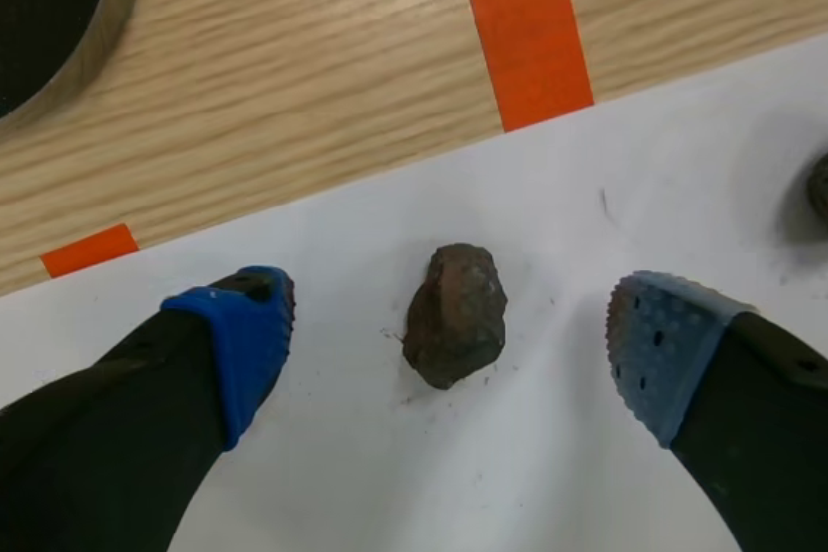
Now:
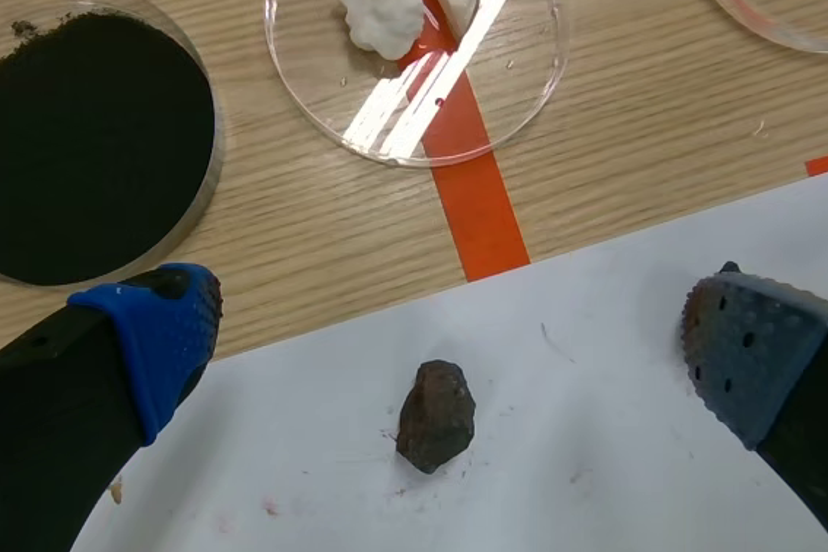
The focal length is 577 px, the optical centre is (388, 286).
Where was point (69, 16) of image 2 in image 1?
out of view
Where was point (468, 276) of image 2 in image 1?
[505, 123]
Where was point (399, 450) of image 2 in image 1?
[406, 356]
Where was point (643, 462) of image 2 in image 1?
hidden
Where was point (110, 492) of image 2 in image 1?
hidden
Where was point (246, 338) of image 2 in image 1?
[201, 211]
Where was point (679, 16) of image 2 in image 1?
out of view
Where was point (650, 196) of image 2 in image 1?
[783, 0]
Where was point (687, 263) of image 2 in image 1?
[817, 105]
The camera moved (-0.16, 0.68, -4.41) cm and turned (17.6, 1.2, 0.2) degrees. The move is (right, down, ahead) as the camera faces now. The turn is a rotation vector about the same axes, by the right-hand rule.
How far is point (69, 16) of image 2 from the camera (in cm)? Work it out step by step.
Match in image 1: out of view, so can't triangulate
Depth ~ 16.9 cm
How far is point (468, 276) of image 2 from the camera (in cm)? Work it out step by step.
Match in image 1: (505, 123)
Lens distortion: small
Corrected for the turn = (505, 123) rotated by (-17.6, -1.2, -0.2) degrees = (488, 304)
Parallax in y = 304 - 276 = 28 px
Pixels from centre = 304 - 286 = 18 px
Depth = (focal length * move down - pixels from centre * move ahead) / parallax = (577 * 0.68 - 18 * (-4.41)) / 28 = (392.36 - (-79.38)) / 28 = 471.74 / 28 = 16.8 cm
